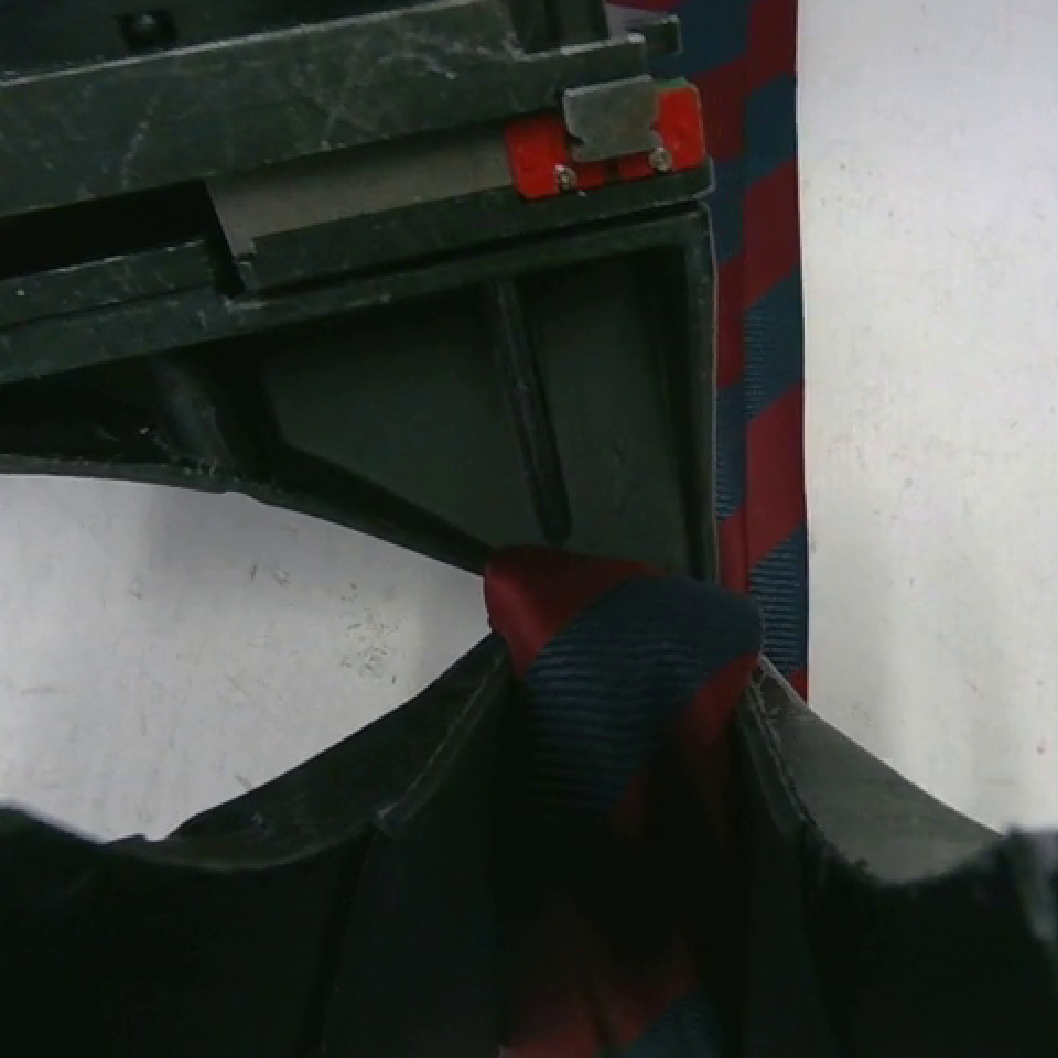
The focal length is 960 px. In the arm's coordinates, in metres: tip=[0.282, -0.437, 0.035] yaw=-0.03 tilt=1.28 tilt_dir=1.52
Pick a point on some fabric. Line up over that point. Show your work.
Fabric: pixel (633, 644)
Where the gripper would land: (625, 649)
Error right in the image ≈ 0.000 m
Error up in the image ≈ -0.007 m
Image right, in the arm's axes = (cos(yaw), sin(yaw)) = (cos(-0.03), sin(-0.03)) = (1.000, -0.030)
Image up, in the arm's axes = (-sin(yaw), cos(yaw)) = (0.030, 1.000)
Move = error right × image right + error up × image up = 0.000 × (1.000, -0.030) + (-0.007) × (0.030, 1.000) = (0.000, -0.007) m
New position = tip + move = (0.282, -0.437) + (0.000, -0.007) = (0.282, -0.444) m
Length of the move = √(0.000² + (-0.007)²) = 0.007 m
Lined up to begin with (within 0.02 m)? 0.007 < 0.02, so yes
